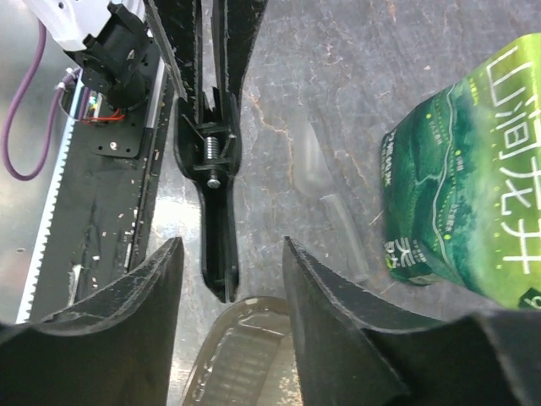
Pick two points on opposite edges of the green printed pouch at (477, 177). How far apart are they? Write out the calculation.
Physical size ≈ 21.1 cm
Endpoints: (472, 72), (483, 294)
Size in the image = √((483 - 472)² + (294 - 72)²) = 222 px
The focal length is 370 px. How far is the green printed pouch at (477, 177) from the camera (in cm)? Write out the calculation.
Depth = focal length · physical size / size in the image = 370 · 21.1 / 222 = 35.2 cm
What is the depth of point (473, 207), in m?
0.334
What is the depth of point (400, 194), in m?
0.420
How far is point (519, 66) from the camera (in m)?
0.304
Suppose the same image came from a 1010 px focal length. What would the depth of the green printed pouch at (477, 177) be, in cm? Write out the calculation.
Depth = focal length · physical size / size in the image = 1010 · 21.1 / 222 = 96.0 cm
